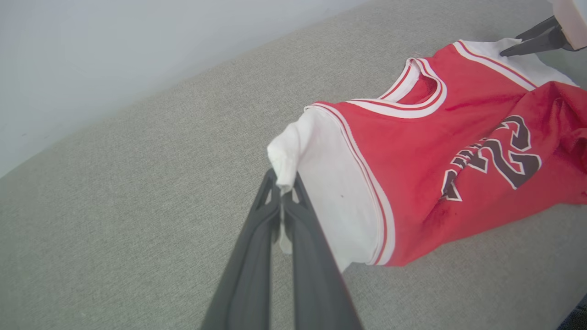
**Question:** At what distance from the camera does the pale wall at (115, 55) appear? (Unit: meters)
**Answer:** In camera coordinates, the pale wall at (115, 55) has a depth of 0.42 m.

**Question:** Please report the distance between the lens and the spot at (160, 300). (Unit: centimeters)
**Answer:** Looking through the camera, the spot at (160, 300) is about 20 cm away.

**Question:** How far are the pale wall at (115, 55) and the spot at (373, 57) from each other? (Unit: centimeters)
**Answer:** Straight-line distance, the pale wall at (115, 55) to the spot at (373, 57): 47 cm.

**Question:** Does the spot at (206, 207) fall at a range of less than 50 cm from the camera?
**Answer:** yes

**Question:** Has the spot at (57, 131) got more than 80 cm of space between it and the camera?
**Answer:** no

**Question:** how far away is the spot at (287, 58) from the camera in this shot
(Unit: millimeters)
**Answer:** From the lens, the spot at (287, 58) is about 356 mm away.

